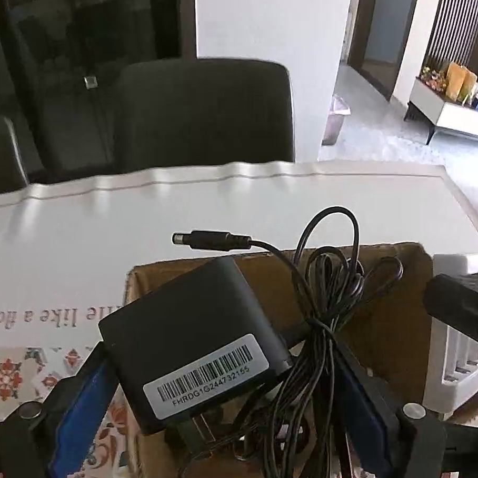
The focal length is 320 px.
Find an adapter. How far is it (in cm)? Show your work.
Location: (191, 346)
Endpoints: (161, 285), (220, 402)
Apparent span = √((220 - 161)² + (402 - 285)²) = 131 px
True span ≈ 4.1 cm
Depth = focal length × true span / apparent span = 320 × 4.1 / 131 = 10.0 cm
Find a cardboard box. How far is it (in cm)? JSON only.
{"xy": [387, 334], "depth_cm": 29.2}
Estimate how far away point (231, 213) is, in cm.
46.1
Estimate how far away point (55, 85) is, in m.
1.149
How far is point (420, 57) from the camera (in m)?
1.754
